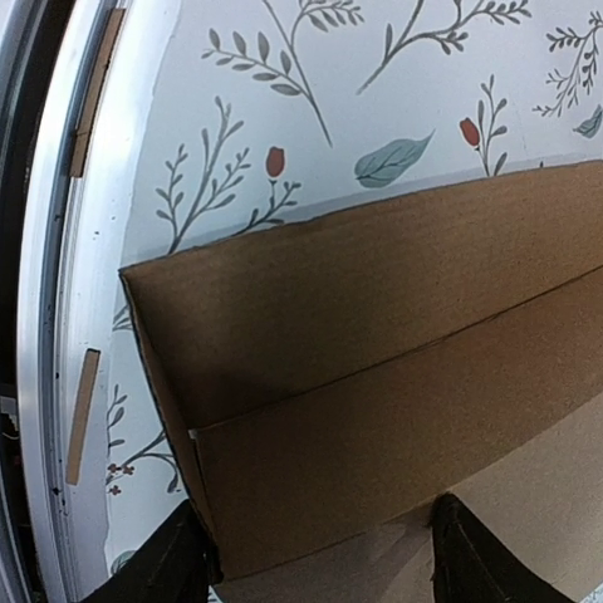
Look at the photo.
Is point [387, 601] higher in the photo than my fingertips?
No.
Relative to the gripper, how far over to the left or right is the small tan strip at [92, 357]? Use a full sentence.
To be in line with the small tan strip at [92, 357], the fingertips should slide 7.6 centimeters to the left.
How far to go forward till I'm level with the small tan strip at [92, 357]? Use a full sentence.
Along where the gripper points, the separation between its tips and the small tan strip at [92, 357] is 4.9 centimeters.
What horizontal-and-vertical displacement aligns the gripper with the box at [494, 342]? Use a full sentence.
Depth aside, aligning with the box needs a move of 6.3 centimeters to the right and 1.3 centimeters up.
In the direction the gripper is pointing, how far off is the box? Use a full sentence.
Projected onto the approach axis, the distance from the fingertips to the box comes to 6.0 centimeters.
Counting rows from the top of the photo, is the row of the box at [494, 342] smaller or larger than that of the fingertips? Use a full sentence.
The row number is smaller for the box at [494, 342].
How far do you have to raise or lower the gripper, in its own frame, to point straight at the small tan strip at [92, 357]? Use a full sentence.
In end-effector coordinates, the vertical delta from the gripper's pointing axis to the small tan strip at [92, 357] is 1.4 centimeters up.
